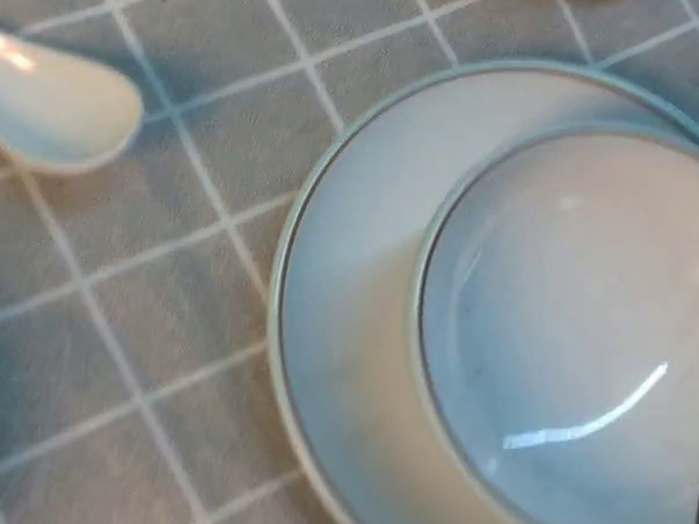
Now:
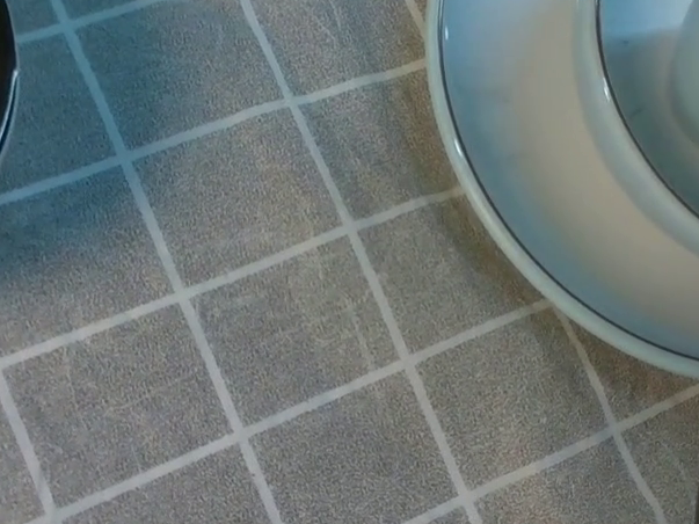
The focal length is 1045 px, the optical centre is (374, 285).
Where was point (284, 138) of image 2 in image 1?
[136, 440]
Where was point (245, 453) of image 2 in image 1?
out of view
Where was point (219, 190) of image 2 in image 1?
[74, 500]
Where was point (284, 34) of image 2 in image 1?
[133, 330]
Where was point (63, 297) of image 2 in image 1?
out of view
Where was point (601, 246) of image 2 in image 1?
[445, 515]
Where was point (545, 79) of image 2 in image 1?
[388, 349]
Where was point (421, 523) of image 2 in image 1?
out of view
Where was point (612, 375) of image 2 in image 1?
out of view
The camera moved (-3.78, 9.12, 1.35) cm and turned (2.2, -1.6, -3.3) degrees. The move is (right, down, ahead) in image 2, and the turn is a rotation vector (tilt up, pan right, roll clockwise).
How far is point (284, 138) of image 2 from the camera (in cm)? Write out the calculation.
Same point in image 1: (136, 440)
Lens distortion: small
Without the rotation = (136, 440) rotated by (-2.2, 1.6, 3.3) degrees = (155, 467)
Shift in y = 467 - 138 = 329 px
Pixels from centre = 467 - 285 = 182 px
Depth = (focal length * move down - pixels from centre * move ahead) / shift = (1045 * 9.12 - 182 * 1.35) / 329 = (9530.4 - 245.7) / 329 = 9284.7 / 329 = 28.2 cm
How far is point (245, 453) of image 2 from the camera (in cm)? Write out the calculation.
Same point in image 1: out of view, so can't triangulate
Depth by eye: about 26.4 cm
